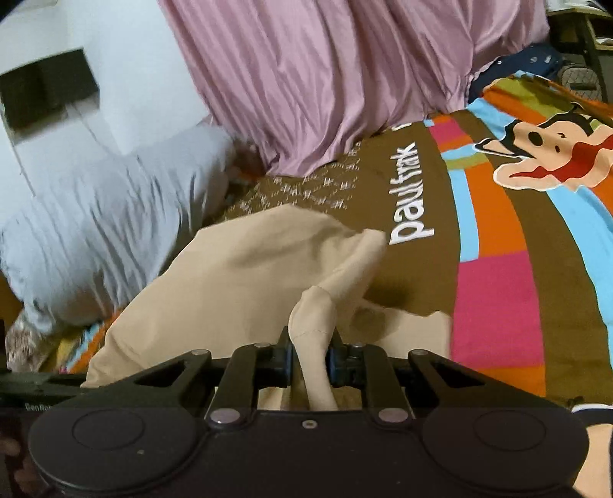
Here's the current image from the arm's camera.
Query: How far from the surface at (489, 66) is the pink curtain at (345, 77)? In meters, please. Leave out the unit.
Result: 0.589
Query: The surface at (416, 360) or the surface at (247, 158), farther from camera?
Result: surface at (247, 158)
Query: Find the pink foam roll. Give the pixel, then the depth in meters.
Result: not in frame
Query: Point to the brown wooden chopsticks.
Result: not in this picture
